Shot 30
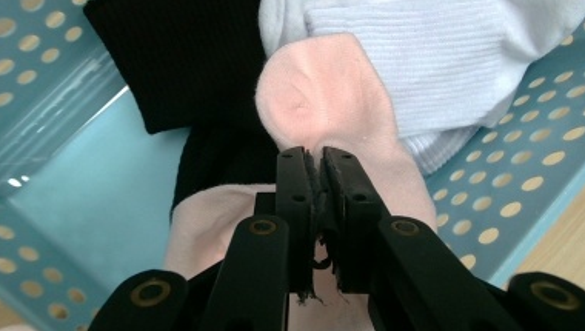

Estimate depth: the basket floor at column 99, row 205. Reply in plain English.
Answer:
The basket floor at column 99, row 205 is at a depth of 18.0 cm.
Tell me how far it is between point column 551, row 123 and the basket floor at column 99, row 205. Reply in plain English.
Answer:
Measured in 3D, the distance from point column 551, row 123 to the basket floor at column 99, row 205 is 23.6 cm.
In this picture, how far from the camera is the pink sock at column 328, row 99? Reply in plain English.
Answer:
Looking through the camera, the pink sock at column 328, row 99 is about 12.7 cm away.
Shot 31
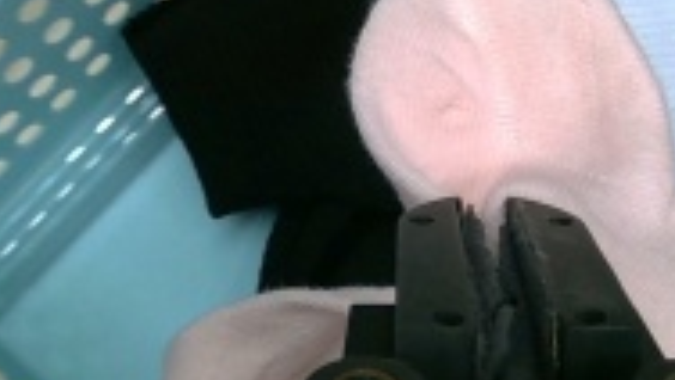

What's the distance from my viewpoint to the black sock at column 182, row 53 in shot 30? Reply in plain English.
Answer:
From the lens, the black sock at column 182, row 53 in shot 30 is about 15.8 cm away.
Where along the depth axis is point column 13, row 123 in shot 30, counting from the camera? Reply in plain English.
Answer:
The depth at point column 13, row 123 in shot 30 is 16.6 cm.
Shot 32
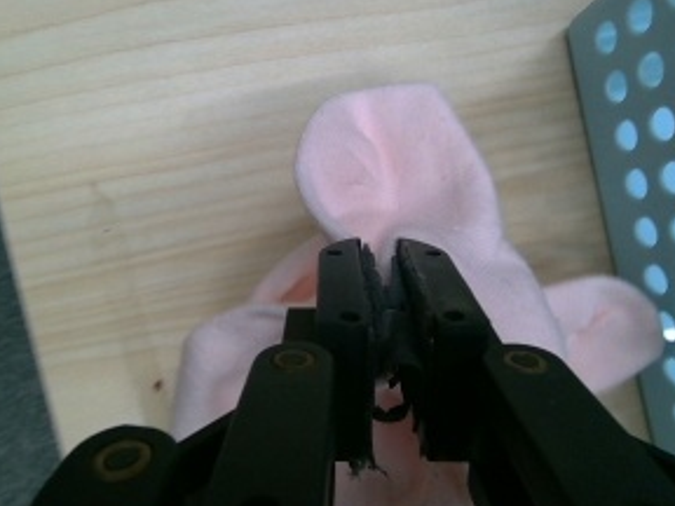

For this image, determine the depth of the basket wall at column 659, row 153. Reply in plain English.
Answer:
The basket wall at column 659, row 153 has a depth from the camera of 14.1 cm.
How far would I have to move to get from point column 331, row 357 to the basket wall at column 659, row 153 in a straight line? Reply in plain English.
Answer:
The estimated distance from the basket wall at column 659, row 153 to point column 331, row 357 is 12.0 cm.
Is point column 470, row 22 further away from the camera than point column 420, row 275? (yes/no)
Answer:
Yes
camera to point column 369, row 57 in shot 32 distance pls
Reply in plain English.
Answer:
Point column 369, row 57 in shot 32 sits 16.9 cm from the camera.
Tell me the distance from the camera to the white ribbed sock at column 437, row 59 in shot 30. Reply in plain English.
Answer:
As far as I can tell, the white ribbed sock at column 437, row 59 in shot 30 is 17.4 cm from the camera.
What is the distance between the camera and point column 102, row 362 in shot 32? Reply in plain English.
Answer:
The distance between the camera and point column 102, row 362 in shot 32 comes out to 16.2 cm.
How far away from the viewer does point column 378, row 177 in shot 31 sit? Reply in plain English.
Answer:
The depth at point column 378, row 177 in shot 31 is 24.3 cm.
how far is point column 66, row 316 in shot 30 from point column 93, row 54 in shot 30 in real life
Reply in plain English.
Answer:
The segment joining point column 93, row 54 in shot 30 and point column 66, row 316 in shot 30 has a length of 12.9 cm.
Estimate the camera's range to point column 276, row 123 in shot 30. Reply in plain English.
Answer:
From the lens, point column 276, row 123 in shot 30 is about 12.5 cm away.
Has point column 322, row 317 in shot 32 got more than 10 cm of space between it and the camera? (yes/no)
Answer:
No
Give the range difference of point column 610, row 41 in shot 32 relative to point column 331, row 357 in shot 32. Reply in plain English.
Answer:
Point column 610, row 41 in shot 32 is farther from the camera than point column 331, row 357 in shot 32 by 7.6 cm.
